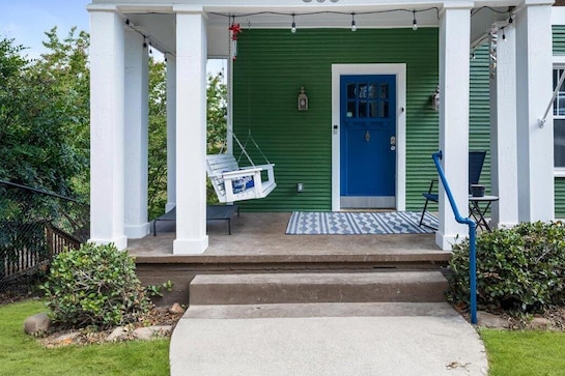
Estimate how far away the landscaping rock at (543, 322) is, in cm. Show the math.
Opposite edges: (529, 324), (554, 324)
Physical size ≈ 17.6 cm
Apparent size = 554 − 529 = 25 px
Focal length ≈ 440 px
Distance from the camera = focal length × physical size ÷ apparent size = 440 × 17.6 ÷ 25 = 309.8 cm
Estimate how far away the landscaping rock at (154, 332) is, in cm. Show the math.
Opposite edges: (132, 334), (172, 330)
Physical size ≈ 28.5 cm
Apparent size = √((172 − 132)² + (334 − 330)²) = 40 px
Distance from the camera = focal length × physical size ÷ apparent size = 440 × 28.5 ÷ 40 = 313.5 cm
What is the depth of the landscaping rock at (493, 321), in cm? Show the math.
Opposite edges: (478, 318), (509, 324)
Physical size ≈ 22.4 cm
Apparent size = √((509 − 478)² + (324 − 318)²) = 32 px
Distance from the camera = focal length × physical size ÷ apparent size = 440 × 22.4 ÷ 32 = 308.0 cm
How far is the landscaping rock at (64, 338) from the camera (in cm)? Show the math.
Opposite edges: (52, 341), (79, 335)
Physical size ≈ 19.2 cm
Apparent size = √((79 − 52)² + (341 − 335)²) = 28 px
Distance from the camera = focal length × physical size ÷ apparent size = 440 × 19.2 ÷ 28 = 301.7 cm
